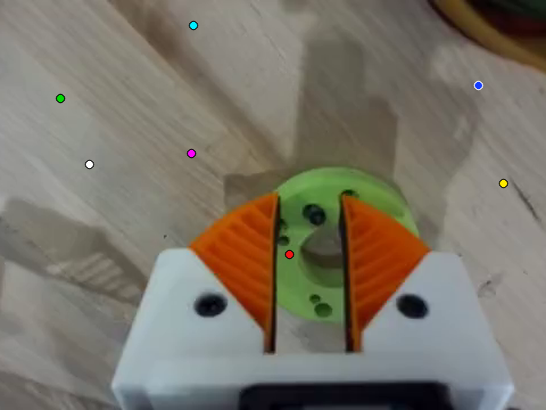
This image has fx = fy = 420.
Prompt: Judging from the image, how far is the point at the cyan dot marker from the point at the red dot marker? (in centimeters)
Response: 12.0 cm

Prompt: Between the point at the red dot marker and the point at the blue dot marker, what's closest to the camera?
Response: the point at the blue dot marker

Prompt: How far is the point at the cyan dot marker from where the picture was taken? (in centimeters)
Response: 19.1 cm

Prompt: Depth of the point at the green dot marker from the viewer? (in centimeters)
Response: 21.3 cm

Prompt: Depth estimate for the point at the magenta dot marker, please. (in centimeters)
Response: 21.8 cm

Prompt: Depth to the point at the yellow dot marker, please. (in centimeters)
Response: 20.7 cm

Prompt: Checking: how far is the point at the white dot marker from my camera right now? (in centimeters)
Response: 22.7 cm

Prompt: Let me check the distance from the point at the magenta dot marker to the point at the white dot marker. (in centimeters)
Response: 5.6 cm

